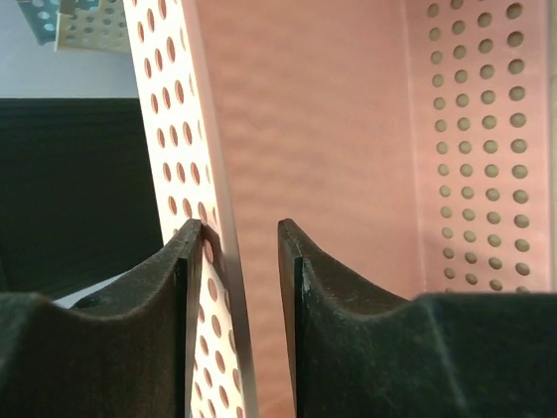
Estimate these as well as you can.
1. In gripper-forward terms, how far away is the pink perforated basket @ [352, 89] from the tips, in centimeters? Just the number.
10.8
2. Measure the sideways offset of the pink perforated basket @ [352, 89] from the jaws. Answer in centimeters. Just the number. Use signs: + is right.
+6.5
